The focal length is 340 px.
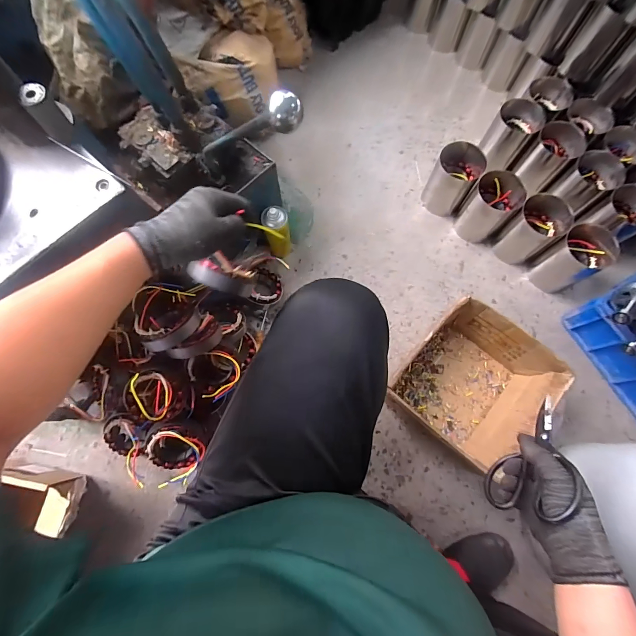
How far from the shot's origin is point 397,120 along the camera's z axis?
1112 mm

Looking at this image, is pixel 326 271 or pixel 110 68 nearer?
pixel 110 68

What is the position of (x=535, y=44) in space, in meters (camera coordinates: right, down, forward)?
(0.623, -0.782, 0.967)

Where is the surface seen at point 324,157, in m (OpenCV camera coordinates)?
(0.019, -0.494, 1.041)

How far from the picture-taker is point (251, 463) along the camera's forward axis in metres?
0.392

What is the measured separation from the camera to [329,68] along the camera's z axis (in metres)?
1.167

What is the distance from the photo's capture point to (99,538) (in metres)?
0.765

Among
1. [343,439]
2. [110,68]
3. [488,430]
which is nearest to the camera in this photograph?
[343,439]

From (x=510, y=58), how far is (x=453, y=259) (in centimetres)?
67.6

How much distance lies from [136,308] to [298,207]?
527mm

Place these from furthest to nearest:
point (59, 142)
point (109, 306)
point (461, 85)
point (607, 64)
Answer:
point (461, 85), point (607, 64), point (59, 142), point (109, 306)

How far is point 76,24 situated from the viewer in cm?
58.5

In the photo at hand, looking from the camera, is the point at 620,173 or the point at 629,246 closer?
the point at 620,173

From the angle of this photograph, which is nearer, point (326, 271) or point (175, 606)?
point (175, 606)

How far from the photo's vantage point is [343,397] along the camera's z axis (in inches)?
15.26

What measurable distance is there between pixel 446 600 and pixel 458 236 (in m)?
0.882

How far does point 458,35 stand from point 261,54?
0.689 m

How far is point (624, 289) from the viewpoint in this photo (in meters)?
0.746

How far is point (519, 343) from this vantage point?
2.543ft

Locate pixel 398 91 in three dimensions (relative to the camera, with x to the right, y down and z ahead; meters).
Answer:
(0.275, -0.777, 1.161)

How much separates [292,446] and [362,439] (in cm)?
10.0

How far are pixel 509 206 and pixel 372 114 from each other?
21.47 inches

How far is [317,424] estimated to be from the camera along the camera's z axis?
15.11 inches
